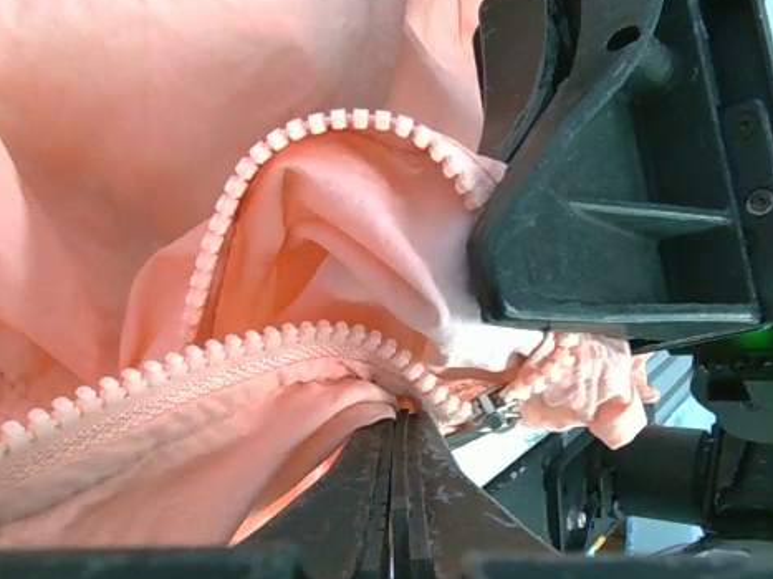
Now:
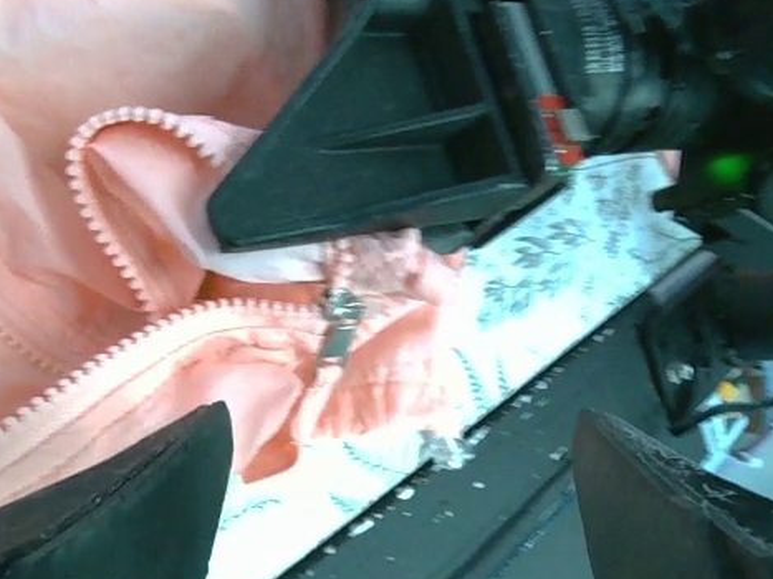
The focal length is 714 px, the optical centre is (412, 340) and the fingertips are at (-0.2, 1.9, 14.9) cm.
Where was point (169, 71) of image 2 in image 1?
[201, 103]
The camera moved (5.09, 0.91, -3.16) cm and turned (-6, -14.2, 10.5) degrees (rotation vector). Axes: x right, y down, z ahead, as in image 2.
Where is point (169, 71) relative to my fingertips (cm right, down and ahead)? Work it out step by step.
Match in image 1: (201, 103)
Lens distortion: small
With the camera's turn undone = (201, 103) rotated by (6, 14.2, -10.5) degrees = (333, 57)
Shift in x = 333 - 169 = 164 px
Pixels from centre = 333 - 412 = -79 px
Depth = (focal length * move right - pixels from centre * move ahead) / shift = (714 * 5.09 - (-79) * (-3.16)) / 164 = (3634.26 - 249.64) / 164 = 3384.62 / 164 = 20.6 cm
Right of the camera = (x - centre x) * depth / focal length = (169 - 412) * 20.6 / 714 = -7.0 cm
Down from the camera = (y - centre y) * depth / focal length = (71 - 340) * 20.6 / 714 = -7.8 cm
From the fingertips = (right, down, depth) - fingertips = (-7.0, -7.8, 20.6) - (-0.2, 1.9, 14.9) = (-6.8, -9.7, 5.7) cm
Between the fingers? no
